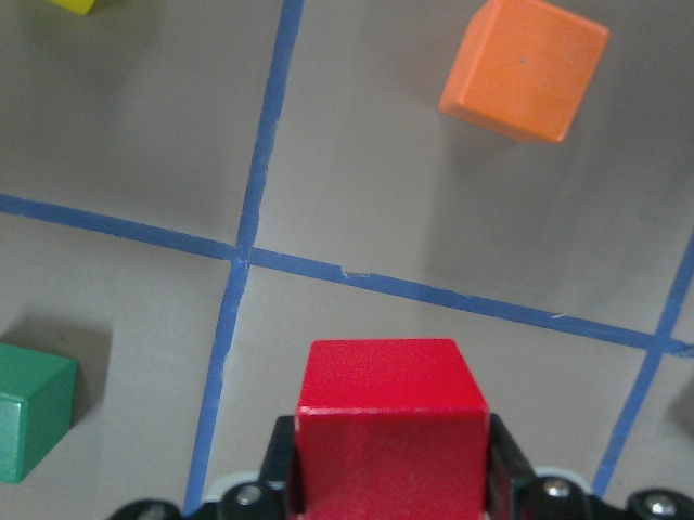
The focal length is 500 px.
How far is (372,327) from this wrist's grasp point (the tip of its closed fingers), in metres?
0.13

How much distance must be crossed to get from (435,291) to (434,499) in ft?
0.53

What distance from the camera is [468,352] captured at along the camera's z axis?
0.29 metres

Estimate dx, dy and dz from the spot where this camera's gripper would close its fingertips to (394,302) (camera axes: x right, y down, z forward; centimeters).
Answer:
(1.4, -3.4, 12.4)

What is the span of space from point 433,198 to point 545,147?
64mm

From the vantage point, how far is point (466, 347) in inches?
11.47

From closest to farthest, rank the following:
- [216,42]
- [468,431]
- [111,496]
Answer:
[468,431] → [216,42] → [111,496]

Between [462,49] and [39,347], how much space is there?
279 mm

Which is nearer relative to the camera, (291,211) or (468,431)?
(468,431)

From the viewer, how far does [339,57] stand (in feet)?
0.83

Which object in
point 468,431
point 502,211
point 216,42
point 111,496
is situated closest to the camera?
point 468,431

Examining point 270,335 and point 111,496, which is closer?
point 270,335

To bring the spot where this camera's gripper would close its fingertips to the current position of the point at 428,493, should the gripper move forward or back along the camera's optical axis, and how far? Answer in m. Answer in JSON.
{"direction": "back", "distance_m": 0.030}

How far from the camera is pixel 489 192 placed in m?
0.27

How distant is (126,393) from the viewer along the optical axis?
0.967ft

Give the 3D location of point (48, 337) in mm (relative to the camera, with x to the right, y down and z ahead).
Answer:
(-171, 44, 286)

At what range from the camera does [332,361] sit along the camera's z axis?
156 mm

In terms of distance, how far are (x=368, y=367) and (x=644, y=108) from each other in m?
0.22

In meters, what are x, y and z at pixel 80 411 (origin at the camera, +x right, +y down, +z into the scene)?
(-0.158, 0.089, 0.297)

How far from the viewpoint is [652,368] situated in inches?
11.68

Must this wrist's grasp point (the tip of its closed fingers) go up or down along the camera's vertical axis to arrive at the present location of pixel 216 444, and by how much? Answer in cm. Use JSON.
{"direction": "down", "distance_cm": 5.4}

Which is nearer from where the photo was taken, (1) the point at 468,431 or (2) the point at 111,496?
(1) the point at 468,431

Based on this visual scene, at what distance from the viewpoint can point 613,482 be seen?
31.5 cm

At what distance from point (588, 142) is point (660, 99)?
0.04 m

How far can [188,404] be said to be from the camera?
29.7 cm

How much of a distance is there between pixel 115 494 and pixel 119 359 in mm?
92

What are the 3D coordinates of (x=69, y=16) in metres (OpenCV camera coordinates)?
(-0.137, -0.119, 0.245)
